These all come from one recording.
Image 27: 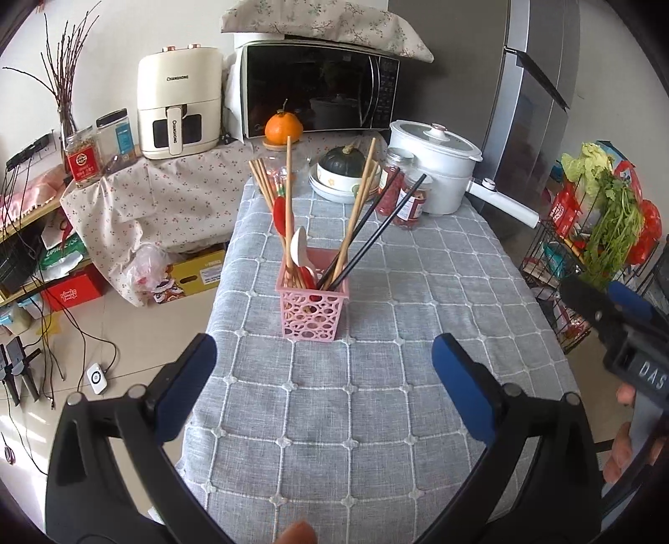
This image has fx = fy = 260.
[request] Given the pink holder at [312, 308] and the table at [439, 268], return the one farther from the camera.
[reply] the table
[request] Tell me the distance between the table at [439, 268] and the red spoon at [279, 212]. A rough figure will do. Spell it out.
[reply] thirty-two centimetres
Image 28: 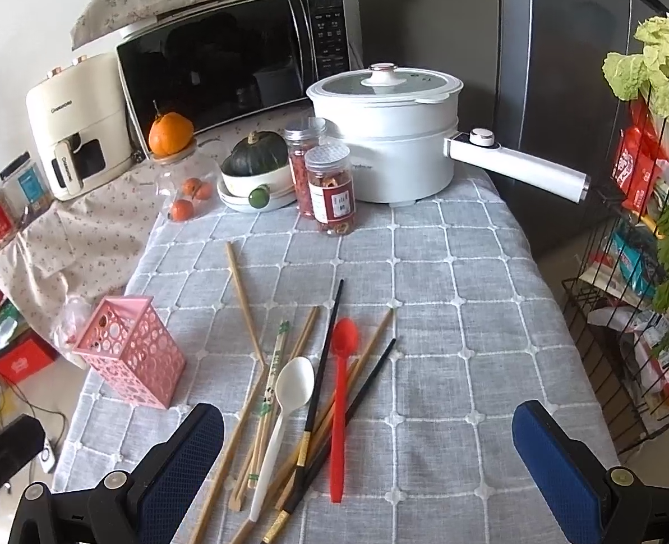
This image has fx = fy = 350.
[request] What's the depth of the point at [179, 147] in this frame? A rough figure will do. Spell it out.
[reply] fifty centimetres
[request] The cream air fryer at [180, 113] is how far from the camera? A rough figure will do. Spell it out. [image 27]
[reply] forty-two centimetres
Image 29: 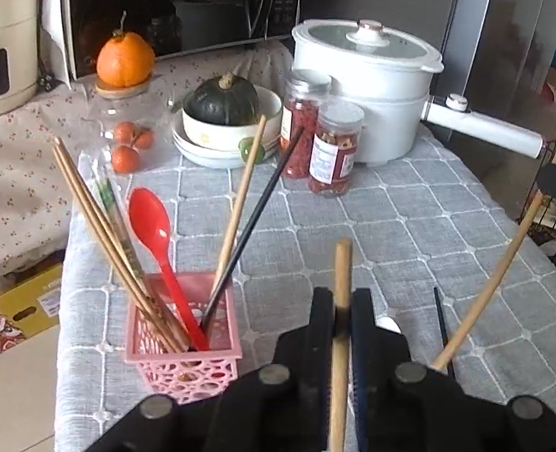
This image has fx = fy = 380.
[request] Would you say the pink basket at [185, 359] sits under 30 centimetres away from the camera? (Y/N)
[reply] Y
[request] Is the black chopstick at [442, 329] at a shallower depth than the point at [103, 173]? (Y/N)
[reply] Y
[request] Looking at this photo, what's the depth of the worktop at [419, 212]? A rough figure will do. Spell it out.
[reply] forty-nine centimetres
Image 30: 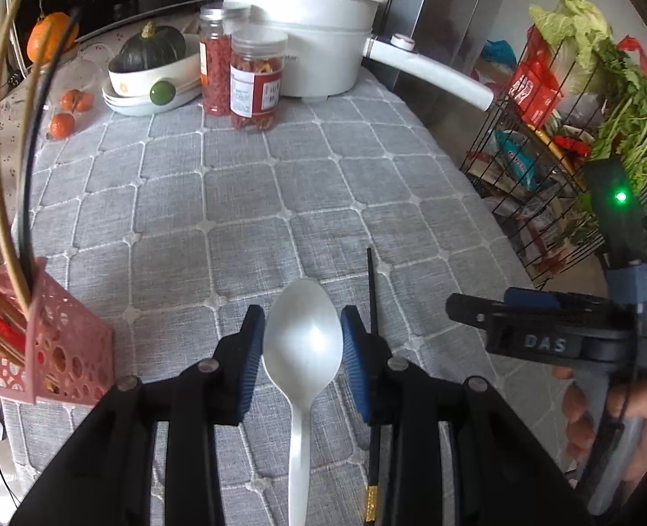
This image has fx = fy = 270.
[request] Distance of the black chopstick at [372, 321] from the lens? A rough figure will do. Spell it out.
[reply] twenty-one centimetres
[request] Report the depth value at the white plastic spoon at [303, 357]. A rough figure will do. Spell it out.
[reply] twelve centimetres
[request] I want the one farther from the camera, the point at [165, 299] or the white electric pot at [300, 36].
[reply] the white electric pot at [300, 36]
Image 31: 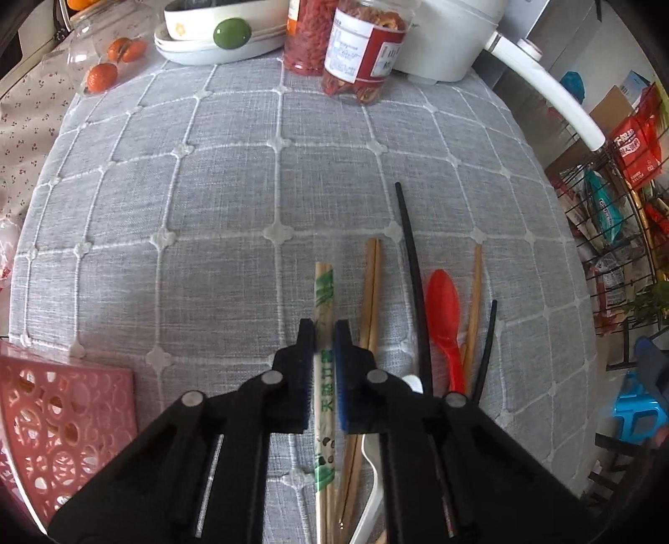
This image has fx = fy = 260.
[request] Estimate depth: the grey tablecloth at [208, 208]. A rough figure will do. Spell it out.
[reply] fourteen centimetres
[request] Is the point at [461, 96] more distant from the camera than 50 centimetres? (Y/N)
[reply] N
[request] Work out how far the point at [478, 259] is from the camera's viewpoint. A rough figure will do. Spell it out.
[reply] sixteen centimetres
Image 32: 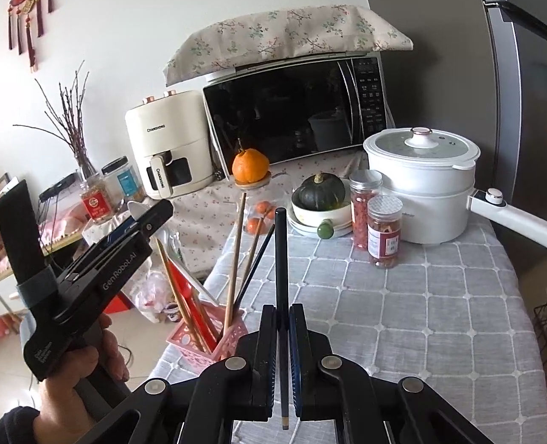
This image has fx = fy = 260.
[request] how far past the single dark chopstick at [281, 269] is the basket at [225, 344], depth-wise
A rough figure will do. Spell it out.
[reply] thirteen centimetres
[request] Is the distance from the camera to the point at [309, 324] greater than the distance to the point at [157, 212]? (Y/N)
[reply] Y
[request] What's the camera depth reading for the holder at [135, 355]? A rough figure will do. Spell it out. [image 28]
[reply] twenty-seven centimetres
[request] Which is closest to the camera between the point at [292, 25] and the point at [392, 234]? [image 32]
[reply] the point at [392, 234]
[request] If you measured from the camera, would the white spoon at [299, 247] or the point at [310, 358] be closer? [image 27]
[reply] the white spoon at [299, 247]
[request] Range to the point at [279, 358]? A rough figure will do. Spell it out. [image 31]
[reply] nine centimetres
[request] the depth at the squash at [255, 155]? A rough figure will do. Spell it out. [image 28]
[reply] fifty-one centimetres
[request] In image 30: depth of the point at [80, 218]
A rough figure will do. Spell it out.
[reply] nineteen centimetres
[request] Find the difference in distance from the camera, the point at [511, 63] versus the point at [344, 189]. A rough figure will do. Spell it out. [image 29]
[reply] twenty-four centimetres
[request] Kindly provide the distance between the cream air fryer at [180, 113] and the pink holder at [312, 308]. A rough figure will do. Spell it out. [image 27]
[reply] fifty centimetres
